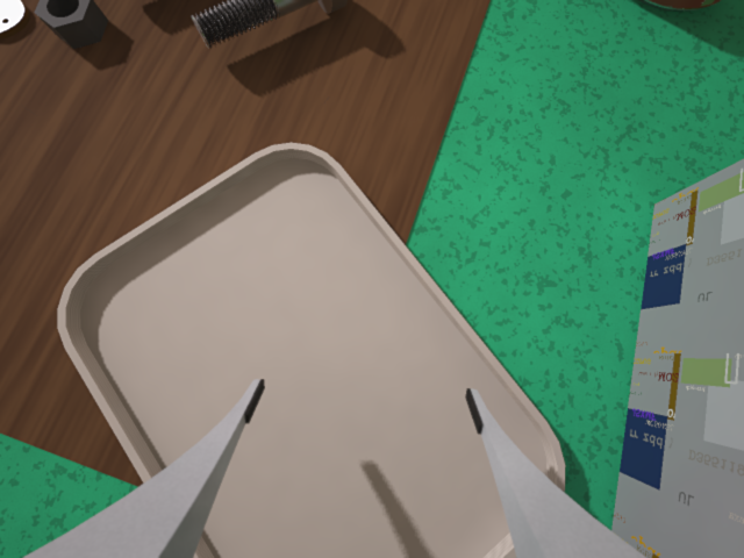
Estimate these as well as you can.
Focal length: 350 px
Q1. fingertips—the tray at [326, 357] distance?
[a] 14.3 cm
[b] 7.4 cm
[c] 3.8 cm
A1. [c]

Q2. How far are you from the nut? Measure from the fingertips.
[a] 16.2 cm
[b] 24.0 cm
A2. [b]

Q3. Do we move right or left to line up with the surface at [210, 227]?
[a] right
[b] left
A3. [b]

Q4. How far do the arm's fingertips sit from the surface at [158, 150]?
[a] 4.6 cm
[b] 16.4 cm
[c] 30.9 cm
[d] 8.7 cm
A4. [b]

